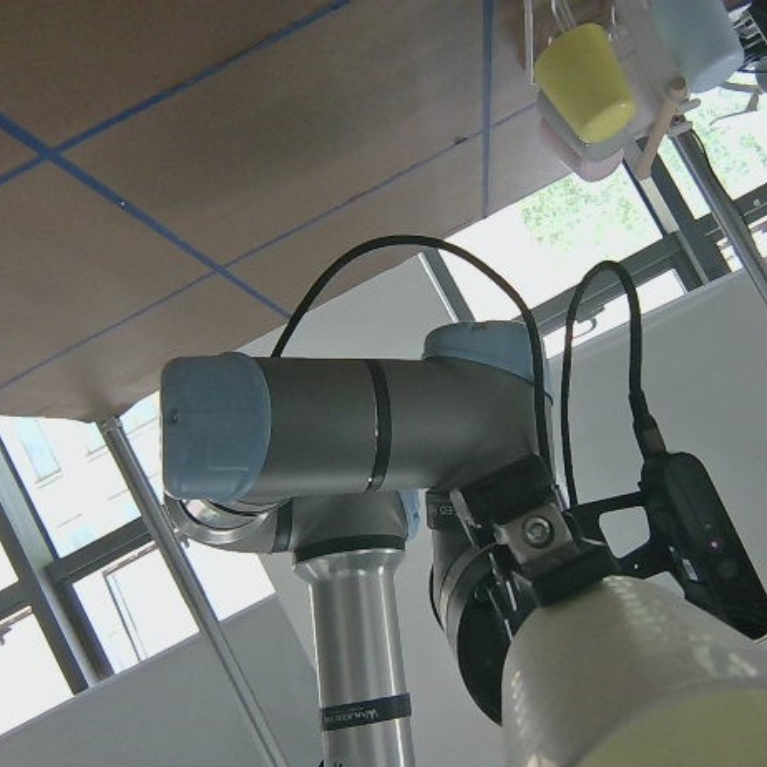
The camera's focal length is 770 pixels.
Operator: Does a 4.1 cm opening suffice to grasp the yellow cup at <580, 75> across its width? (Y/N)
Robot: N
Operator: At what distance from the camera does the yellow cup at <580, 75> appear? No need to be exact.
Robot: It's 70 cm away.
